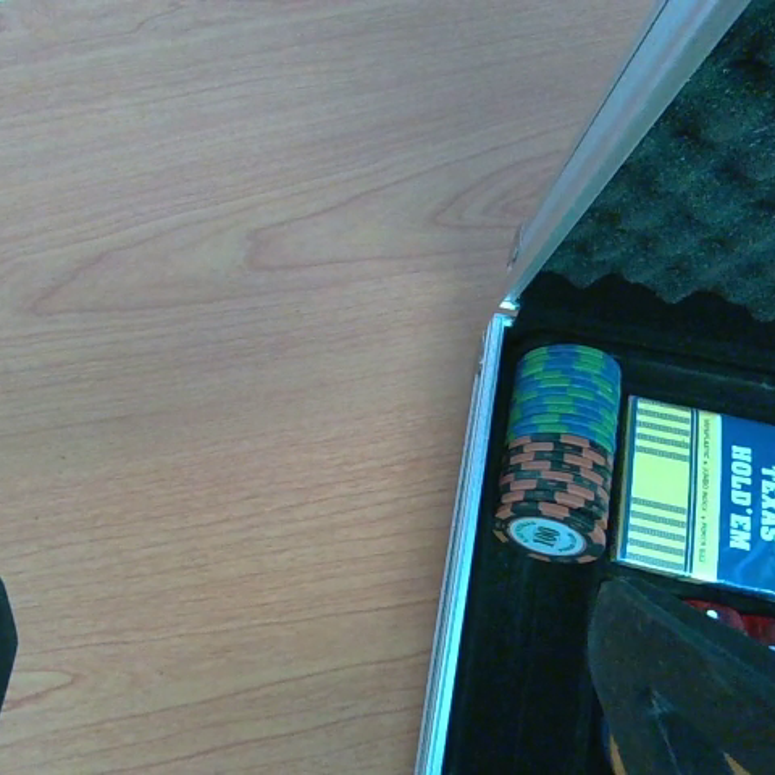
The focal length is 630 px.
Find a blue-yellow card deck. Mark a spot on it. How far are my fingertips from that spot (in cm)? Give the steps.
Where the fingertips would meet: pixel (302, 618), depth ≈ 9.5 cm
Blue-yellow card deck: pixel (720, 488), depth ≈ 23.2 cm
Ahead = object depth - fingertip depth = 23.2 - 9.5 = 13.7 cm
Right of the fingertips ≈ 15.7 cm
Down from the fingertips ≈ 0.2 cm
Distance = √(ahead² + right² + down²) = √(13.7² + 15.7² + 0.2²) = 20.8 cm
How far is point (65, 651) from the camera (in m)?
0.250
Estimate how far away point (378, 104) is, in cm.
33.4
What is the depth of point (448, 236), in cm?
30.4
